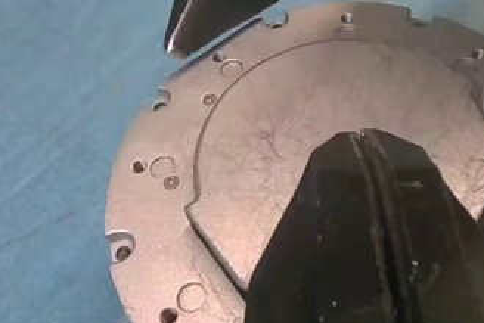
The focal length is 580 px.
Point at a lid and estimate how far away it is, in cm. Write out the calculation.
Location: (266, 140)
Edges: (124, 304), (470, 30)
Apparent size = sqrt((470 - 124)^2 + (304 - 30)^2) = 441 px
Real size ≈ 8.7 cm
Depth = focal length * real size / apparent size = 580 * 8.7 / 441 = 11.4 cm
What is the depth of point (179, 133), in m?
0.118
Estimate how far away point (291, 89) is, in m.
0.121
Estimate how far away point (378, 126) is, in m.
0.115
